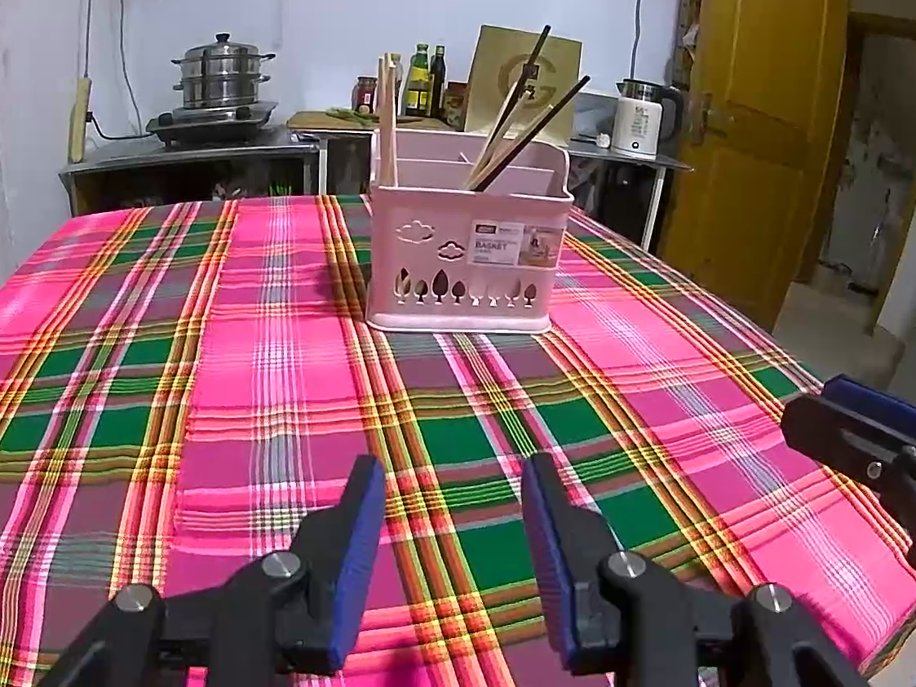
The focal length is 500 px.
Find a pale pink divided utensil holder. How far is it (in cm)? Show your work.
Location: (459, 259)
Edges: (371, 228), (565, 235)
Apparent span = sqrt((565 - 371)**2 + (235 - 228)**2) = 194 px
Actual span ~ 14.0 cm
Depth = focal length * actual span / apparent span = 500 * 14.0 / 194 = 36.1 cm
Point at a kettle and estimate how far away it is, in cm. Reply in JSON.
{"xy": [645, 122], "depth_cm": 129.0}
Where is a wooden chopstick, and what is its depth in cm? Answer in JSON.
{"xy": [491, 174], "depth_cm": 32.7}
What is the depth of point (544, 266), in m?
0.369
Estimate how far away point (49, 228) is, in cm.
97.1
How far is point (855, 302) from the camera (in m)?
2.748
